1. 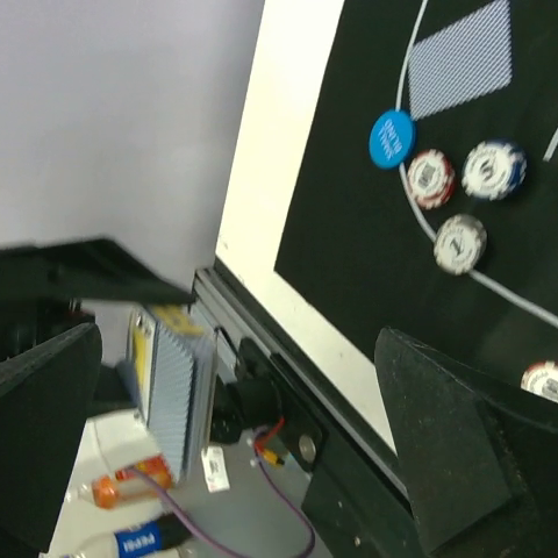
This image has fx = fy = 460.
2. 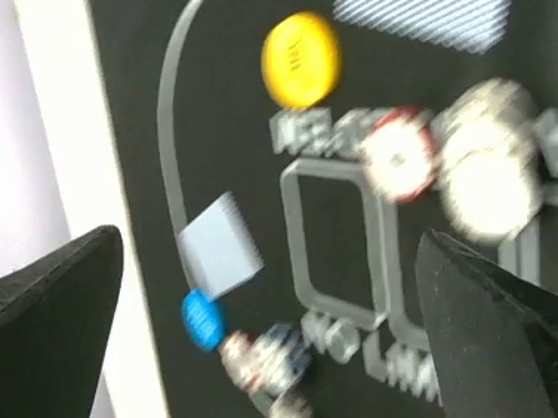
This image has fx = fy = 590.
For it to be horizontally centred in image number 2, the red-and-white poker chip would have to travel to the left.
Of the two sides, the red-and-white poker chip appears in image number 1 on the right.
